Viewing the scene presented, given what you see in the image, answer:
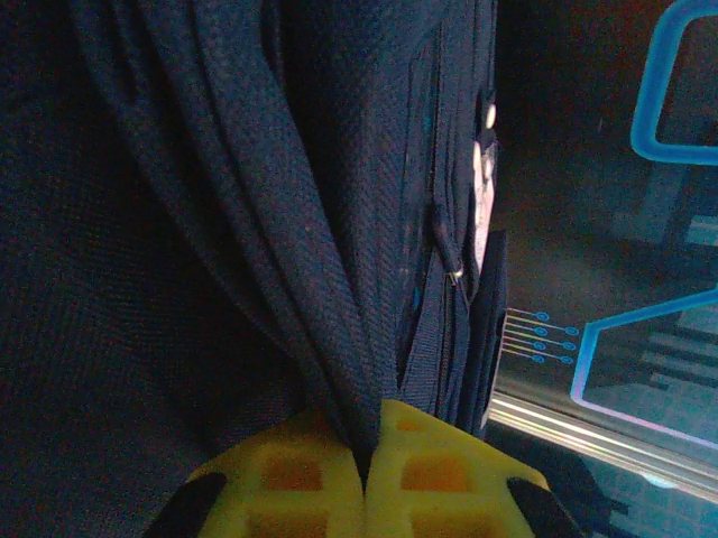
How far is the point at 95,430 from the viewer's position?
0.074 metres

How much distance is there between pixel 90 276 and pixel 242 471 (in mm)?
38

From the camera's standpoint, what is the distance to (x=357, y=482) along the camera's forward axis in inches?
2.42

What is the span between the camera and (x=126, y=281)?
72 millimetres

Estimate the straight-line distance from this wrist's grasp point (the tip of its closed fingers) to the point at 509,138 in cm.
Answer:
40.1

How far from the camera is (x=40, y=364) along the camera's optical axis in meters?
0.065

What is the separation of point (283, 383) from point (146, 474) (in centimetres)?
3.1

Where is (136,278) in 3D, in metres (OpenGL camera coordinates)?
(-0.037, -0.002, -0.073)

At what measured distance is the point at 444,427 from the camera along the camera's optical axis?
7.8cm

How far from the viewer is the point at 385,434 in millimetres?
76

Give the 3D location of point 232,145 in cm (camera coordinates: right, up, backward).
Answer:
(-1.7, 1.7, -6.0)

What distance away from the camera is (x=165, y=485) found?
8.7cm

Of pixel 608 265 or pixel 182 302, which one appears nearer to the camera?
pixel 182 302

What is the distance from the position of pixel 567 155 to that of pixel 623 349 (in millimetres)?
306

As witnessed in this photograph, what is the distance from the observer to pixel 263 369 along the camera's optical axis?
0.309ft

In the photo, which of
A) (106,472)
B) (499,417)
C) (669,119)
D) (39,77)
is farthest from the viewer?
(499,417)

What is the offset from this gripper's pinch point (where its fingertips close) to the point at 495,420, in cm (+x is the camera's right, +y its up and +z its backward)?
(25.4, -25.1, -71.9)

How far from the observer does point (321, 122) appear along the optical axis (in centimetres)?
7.5

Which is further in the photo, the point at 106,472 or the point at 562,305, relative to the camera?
the point at 562,305

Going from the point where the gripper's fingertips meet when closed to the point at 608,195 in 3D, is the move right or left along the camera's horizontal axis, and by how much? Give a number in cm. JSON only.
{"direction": "right", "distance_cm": 24.3}

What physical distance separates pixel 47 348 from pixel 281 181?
0.043 meters

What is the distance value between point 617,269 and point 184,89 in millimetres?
526

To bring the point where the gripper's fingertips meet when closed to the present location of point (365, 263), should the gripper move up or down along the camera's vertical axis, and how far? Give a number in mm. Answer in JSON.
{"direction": "up", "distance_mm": 35}

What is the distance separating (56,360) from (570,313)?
0.599 metres

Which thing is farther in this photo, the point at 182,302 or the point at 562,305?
the point at 562,305

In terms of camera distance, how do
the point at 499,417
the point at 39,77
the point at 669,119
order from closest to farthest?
the point at 39,77 < the point at 669,119 < the point at 499,417

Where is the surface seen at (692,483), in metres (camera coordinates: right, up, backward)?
(0.514, -0.331, -0.666)
